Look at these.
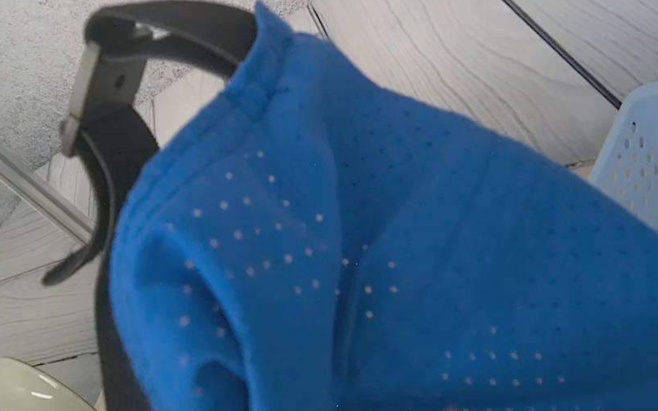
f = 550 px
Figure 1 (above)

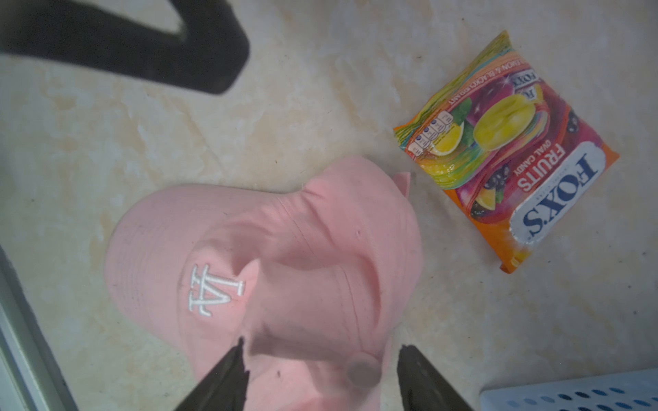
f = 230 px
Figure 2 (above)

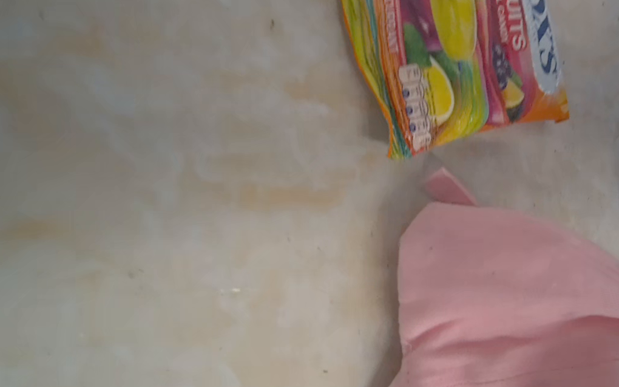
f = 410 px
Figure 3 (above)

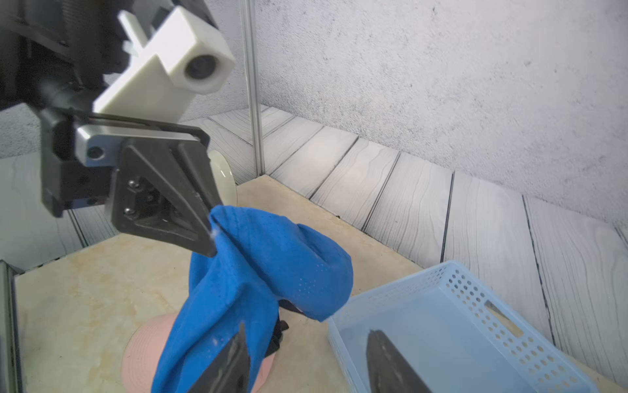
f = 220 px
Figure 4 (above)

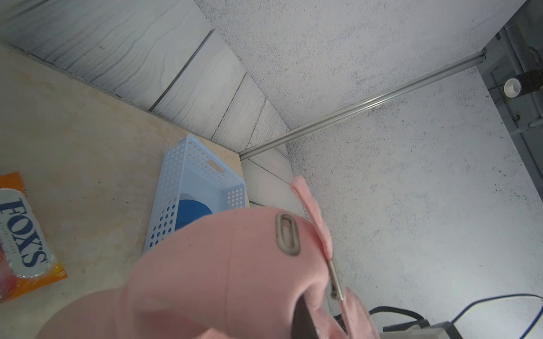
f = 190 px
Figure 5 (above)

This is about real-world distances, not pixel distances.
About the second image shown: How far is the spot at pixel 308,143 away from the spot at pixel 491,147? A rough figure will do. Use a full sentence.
A string stretched from the spot at pixel 308,143 to the spot at pixel 491,147 would measure 151 mm.
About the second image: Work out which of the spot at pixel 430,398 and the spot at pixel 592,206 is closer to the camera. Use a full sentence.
Of the spot at pixel 430,398 and the spot at pixel 592,206, the camera is closer to the spot at pixel 430,398.
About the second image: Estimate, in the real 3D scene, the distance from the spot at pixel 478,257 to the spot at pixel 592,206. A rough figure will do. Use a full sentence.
The spot at pixel 592,206 lies at a distance from the spot at pixel 478,257 of about 114 mm.
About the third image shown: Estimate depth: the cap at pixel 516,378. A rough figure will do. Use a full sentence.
The picture puts the cap at pixel 516,378 at a depth of 164 mm.
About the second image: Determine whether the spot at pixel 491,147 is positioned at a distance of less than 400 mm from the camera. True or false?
True
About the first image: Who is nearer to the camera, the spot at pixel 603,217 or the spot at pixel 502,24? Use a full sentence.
Comparing how far the spot at pixel 603,217 and the spot at pixel 502,24 are from the camera, the nearer is the spot at pixel 603,217.
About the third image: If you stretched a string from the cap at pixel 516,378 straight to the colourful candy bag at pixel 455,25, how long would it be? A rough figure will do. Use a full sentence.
Taking depth into account, the cap at pixel 516,378 and the colourful candy bag at pixel 455,25 are 173 mm apart.
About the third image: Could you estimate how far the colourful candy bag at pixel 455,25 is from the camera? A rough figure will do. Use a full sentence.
The colourful candy bag at pixel 455,25 appears at a camera distance of 215 mm.
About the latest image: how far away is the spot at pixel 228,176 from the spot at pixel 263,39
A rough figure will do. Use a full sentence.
The spot at pixel 228,176 lies at a distance from the spot at pixel 263,39 of about 354 mm.
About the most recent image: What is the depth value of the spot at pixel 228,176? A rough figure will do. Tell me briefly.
The depth of the spot at pixel 228,176 is 592 mm.
